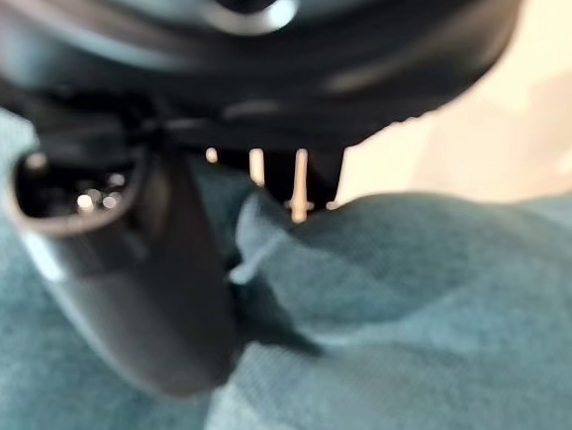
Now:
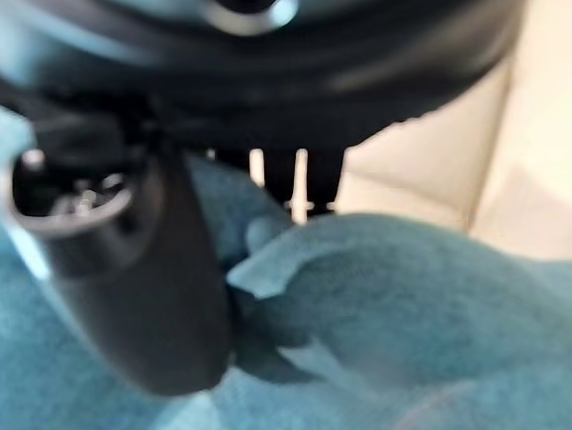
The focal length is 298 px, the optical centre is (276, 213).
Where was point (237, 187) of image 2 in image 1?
moved
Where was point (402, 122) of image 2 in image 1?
on the gripper
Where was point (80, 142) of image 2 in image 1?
on the gripper
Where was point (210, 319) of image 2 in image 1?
on the gripper
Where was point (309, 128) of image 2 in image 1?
on the gripper
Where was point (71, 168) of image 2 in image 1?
on the gripper
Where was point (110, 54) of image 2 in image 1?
on the gripper
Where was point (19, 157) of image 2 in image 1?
on the gripper
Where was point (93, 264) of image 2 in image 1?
on the gripper
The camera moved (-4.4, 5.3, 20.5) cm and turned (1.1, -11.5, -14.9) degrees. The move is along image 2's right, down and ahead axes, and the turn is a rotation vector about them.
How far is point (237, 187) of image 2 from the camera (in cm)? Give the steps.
Same point in image 1: it moved, so can't triangulate
Depth by eye ~ 9.1 cm
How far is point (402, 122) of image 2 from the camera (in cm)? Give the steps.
Same point in image 1: it moves with the camera, so can't triangulate
Depth by eye ~ 6.7 cm
